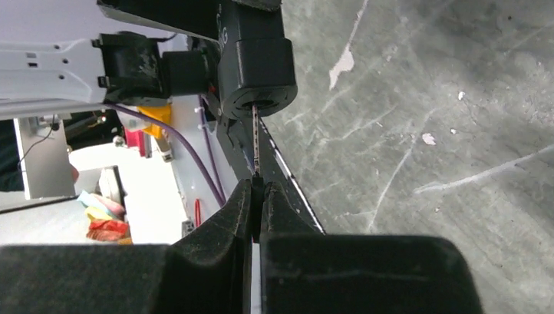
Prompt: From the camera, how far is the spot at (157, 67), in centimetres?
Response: Roughly 42.6 cm.

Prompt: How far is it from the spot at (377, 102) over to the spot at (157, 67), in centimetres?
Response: Close to 31.9 cm.

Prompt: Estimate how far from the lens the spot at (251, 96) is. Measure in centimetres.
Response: Around 11.5 cm.

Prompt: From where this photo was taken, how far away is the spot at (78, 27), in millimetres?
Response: 625 mm, roughly.

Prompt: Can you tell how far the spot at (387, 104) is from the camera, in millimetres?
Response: 197 mm.

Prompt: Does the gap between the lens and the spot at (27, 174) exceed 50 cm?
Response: Yes.

